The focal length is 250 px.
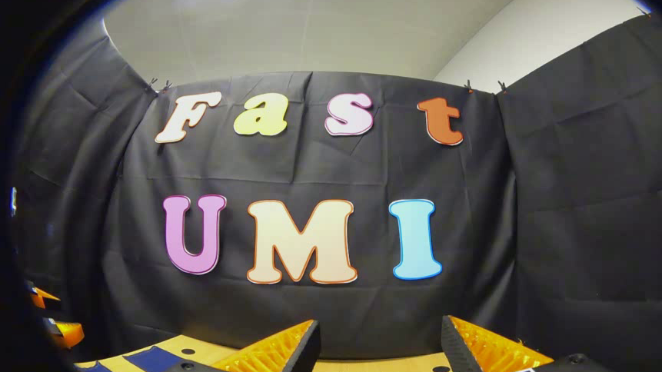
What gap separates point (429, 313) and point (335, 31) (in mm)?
2366

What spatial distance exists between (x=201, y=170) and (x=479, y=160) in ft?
3.83

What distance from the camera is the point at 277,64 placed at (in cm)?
216.5

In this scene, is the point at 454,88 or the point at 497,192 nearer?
the point at 497,192

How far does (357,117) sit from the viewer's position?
1014 millimetres

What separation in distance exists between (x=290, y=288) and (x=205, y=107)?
3.086ft

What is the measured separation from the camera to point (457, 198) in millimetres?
862

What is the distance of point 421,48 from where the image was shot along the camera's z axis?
1953mm

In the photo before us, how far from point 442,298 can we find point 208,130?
120.0 centimetres

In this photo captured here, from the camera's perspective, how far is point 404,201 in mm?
856

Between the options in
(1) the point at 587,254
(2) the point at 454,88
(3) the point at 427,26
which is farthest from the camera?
(3) the point at 427,26

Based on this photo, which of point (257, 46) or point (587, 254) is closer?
point (587, 254)

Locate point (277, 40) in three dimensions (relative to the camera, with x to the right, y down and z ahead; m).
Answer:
(-0.562, -1.501, 1.833)

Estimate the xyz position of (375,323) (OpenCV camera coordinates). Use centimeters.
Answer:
(13.0, 51.9, 69.3)

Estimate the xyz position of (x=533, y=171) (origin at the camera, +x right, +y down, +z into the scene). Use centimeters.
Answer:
(85.9, -10.3, 79.3)

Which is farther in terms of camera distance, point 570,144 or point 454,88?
point 454,88

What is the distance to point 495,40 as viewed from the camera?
1311 mm

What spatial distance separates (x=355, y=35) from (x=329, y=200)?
190.2cm

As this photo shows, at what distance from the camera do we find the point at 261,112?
997mm

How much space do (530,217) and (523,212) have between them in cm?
5.2

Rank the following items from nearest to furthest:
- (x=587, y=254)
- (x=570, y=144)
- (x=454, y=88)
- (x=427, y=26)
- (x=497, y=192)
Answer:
(x=587, y=254), (x=570, y=144), (x=497, y=192), (x=454, y=88), (x=427, y=26)

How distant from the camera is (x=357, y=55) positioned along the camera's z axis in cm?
211.7

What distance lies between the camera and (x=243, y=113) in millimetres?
990
